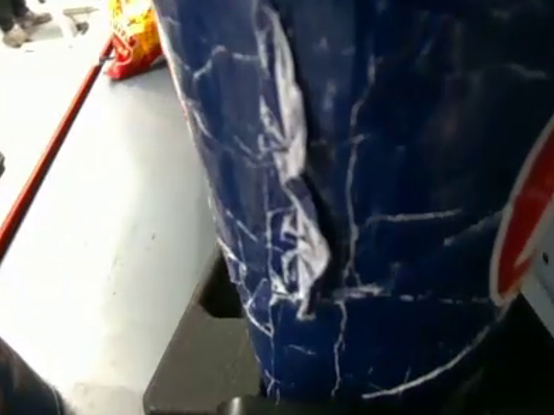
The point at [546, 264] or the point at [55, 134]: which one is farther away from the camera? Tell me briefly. The point at [55, 134] is more distant.
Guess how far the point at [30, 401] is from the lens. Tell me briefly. Roughly 18.6 cm.
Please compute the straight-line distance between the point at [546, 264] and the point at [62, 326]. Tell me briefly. I'd say 25.4 cm.
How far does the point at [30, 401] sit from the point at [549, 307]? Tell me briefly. Best guess: 23.6 cm.
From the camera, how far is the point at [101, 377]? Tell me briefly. It's 22.5 cm away.
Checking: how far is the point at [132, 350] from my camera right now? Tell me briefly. Approximately 23.8 cm.
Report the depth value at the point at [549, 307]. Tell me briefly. About 22.3 cm.
